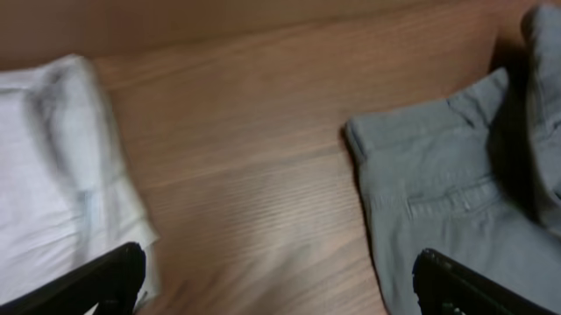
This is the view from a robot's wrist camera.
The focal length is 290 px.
Left/right offset of the grey cloth at 436,149 with respect to the end effector? In metres, please. Round it.
0.17 meters to the right

How far back from the lens is the grey cloth at 436,149? In metres, please. Round it.
0.31 meters

